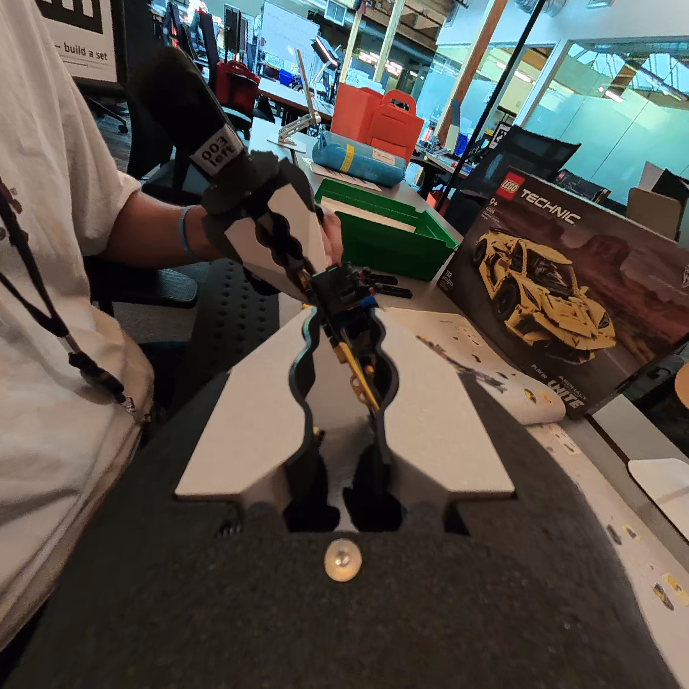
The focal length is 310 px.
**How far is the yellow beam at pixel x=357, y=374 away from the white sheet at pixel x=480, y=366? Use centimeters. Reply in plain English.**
A string stretched from the yellow beam at pixel x=357, y=374 to the white sheet at pixel x=480, y=366 would measure 42.7 cm.

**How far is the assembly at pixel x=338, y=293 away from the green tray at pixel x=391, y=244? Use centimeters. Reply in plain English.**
A string stretched from the assembly at pixel x=338, y=293 to the green tray at pixel x=391, y=244 would measure 53.9 cm.

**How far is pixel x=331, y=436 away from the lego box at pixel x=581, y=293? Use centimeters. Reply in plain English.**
A string stretched from pixel x=331, y=436 to the lego box at pixel x=581, y=293 would measure 44.1 cm.

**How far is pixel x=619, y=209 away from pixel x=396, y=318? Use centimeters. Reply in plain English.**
A string stretched from pixel x=619, y=209 to pixel x=396, y=318 would measure 309.9 cm.

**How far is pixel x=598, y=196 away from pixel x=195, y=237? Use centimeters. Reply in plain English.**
A string stretched from pixel x=598, y=196 to pixel x=195, y=237 would measure 233.9 cm.

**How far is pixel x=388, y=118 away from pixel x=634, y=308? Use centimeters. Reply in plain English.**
A string stretched from pixel x=388, y=118 to pixel x=634, y=308 would measure 126.7 cm.

